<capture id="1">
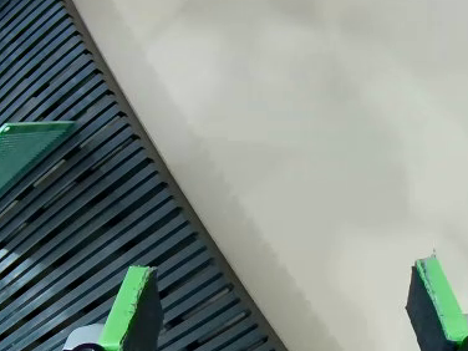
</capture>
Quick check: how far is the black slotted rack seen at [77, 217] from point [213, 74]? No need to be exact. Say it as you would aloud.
twelve centimetres
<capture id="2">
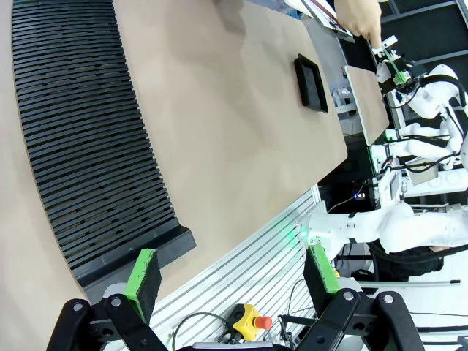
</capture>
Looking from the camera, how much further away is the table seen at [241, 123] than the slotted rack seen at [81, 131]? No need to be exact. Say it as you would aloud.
twenty-seven centimetres
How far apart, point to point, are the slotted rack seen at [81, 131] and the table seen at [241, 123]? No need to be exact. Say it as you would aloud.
thirty-five centimetres
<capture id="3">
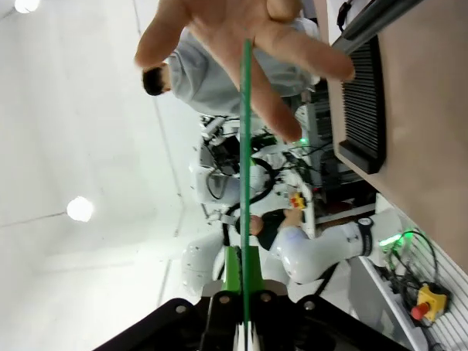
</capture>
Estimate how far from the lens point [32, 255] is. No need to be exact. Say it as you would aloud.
three hundred ninety-three centimetres
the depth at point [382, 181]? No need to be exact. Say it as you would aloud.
fifty-nine centimetres
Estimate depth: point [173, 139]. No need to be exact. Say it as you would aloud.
four hundred seventy-six centimetres
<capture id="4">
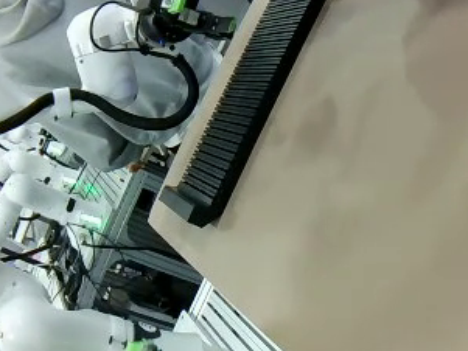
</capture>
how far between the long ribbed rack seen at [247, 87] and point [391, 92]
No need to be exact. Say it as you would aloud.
thirty-six centimetres
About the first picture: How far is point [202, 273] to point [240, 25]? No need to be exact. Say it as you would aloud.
fourteen centimetres
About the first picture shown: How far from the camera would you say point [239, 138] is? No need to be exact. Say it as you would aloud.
twenty-six centimetres
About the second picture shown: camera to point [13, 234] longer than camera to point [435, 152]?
no
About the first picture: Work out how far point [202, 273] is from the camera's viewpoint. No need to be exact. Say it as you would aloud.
twenty-four centimetres
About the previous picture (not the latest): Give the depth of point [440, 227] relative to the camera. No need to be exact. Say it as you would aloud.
thirty-nine centimetres
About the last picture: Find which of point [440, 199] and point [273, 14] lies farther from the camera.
point [273, 14]
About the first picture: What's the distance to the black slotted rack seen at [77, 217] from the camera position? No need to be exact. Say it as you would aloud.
twenty-five centimetres
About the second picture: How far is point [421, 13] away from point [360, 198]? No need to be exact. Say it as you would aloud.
three hundred thirty-six centimetres
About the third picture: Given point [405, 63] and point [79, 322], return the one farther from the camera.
point [79, 322]
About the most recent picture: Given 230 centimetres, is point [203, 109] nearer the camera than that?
yes
